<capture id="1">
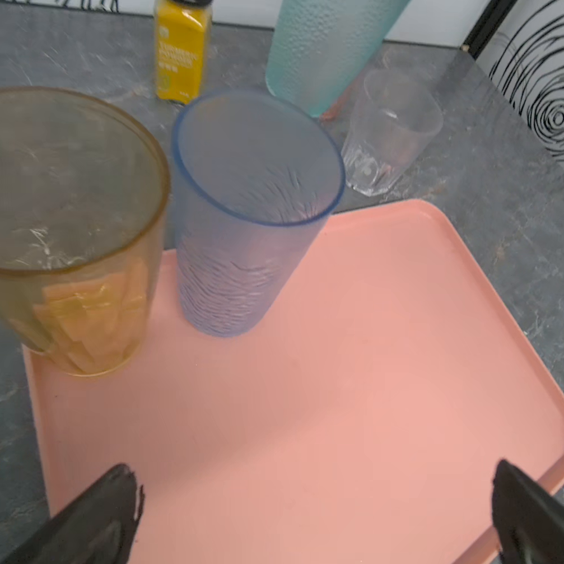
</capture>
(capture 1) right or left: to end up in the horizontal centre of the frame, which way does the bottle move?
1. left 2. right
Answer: 2. right
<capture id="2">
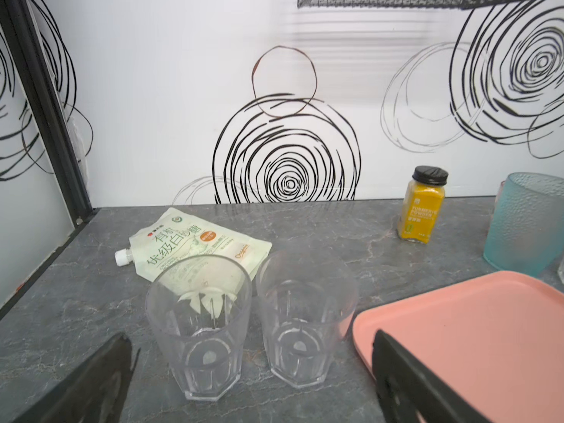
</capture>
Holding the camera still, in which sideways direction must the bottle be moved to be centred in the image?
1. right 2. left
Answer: 2. left
